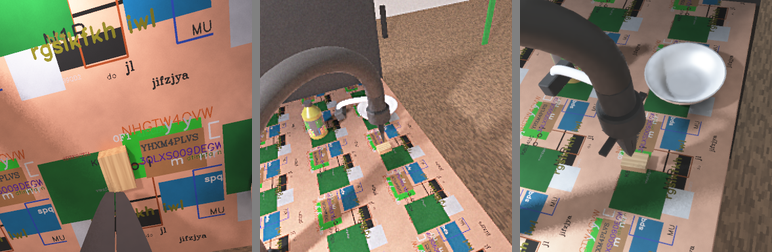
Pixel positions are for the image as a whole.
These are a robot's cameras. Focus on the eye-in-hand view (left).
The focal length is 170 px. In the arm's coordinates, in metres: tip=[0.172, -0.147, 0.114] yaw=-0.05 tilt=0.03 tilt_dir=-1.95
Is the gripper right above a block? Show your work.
Block: pixel (117, 169)
Where the gripper would land: (114, 174)
Gap right in the image ≈ 0.003 m
Gap up in the image ≈ 0.007 m
Image right, in the arm's axes = (cos(yaw), sin(yaw)) = (cos(-0.05), sin(-0.05)) = (0.999, -0.050)
Image up, in the arm's axes = (-sin(yaw), cos(yaw)) = (0.050, 0.999)
Move = gap right · image right + gap up · image up = 0.003 · (0.999, -0.050) + 0.007 · (0.050, 0.999) = (0.003, 0.007) m
Goal = tip + move = (0.172, -0.147) + (0.003, 0.007) = (0.175, -0.140) m
Length of the move = √(0.003² + 0.007²) = 0.008 m
Lined up (within 0.02 m)? 0.008 < 0.02, so yes
